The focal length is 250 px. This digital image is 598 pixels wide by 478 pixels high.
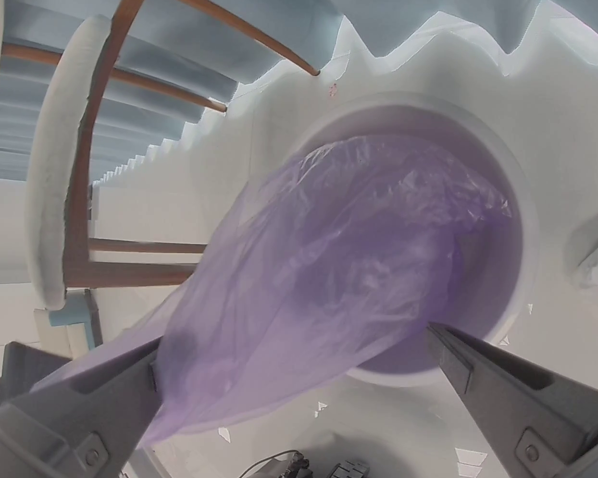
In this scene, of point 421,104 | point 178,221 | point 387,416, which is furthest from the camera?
point 178,221

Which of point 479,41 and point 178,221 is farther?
point 178,221

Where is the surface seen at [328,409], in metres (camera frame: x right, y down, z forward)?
(0.060, 0.376, 0.493)

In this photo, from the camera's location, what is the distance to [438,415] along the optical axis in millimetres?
353

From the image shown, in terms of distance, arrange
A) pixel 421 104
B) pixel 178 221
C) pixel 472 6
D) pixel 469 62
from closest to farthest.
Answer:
1. pixel 421 104
2. pixel 472 6
3. pixel 469 62
4. pixel 178 221

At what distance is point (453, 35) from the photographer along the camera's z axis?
0.29 meters

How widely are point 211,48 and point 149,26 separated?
0.441 ft

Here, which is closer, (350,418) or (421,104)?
(421,104)

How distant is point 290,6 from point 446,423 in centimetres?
74.6

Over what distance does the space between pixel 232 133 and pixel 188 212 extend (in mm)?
309

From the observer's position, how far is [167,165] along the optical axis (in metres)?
0.89

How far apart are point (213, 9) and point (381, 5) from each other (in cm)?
23.8

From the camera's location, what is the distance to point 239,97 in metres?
0.61

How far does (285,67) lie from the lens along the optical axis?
0.51 m

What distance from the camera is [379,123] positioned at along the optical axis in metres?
0.18

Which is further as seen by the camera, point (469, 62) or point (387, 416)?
point (387, 416)

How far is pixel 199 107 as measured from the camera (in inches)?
25.53

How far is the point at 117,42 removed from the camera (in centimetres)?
23.3

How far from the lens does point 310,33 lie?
348 mm

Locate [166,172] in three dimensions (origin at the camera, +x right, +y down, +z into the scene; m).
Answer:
(-0.526, -0.250, 0.894)

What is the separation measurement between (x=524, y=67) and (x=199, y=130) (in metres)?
0.84

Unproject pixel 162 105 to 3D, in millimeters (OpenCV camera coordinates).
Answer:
(-388, -363, 590)

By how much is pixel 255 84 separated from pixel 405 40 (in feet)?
1.31
